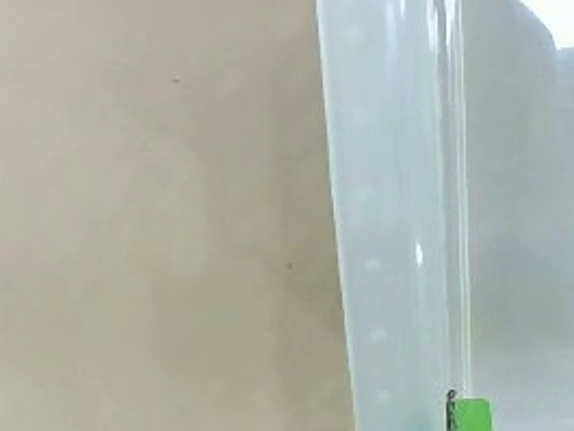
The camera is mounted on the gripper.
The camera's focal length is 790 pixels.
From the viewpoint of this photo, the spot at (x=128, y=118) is 19 cm away.
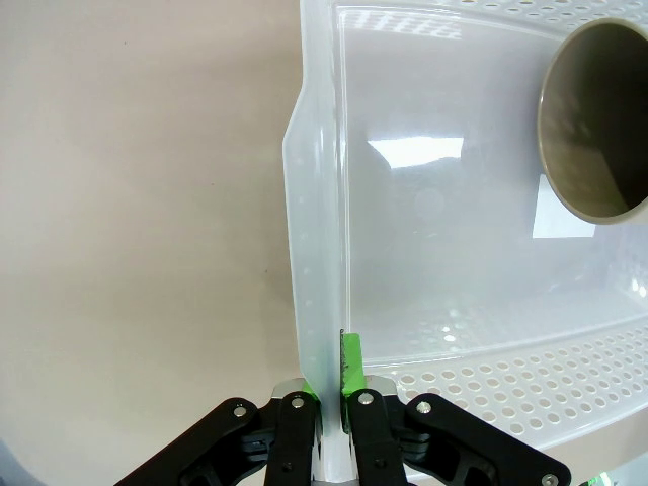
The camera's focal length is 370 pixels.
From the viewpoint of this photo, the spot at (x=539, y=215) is 18 cm away.
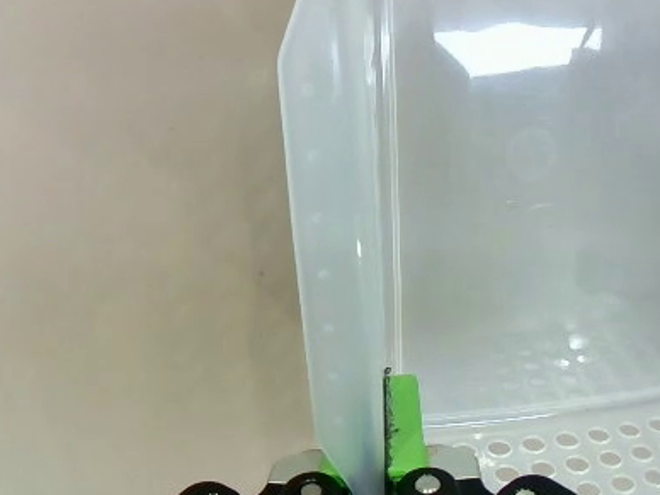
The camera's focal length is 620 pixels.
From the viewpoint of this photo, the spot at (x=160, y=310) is 20 cm away.
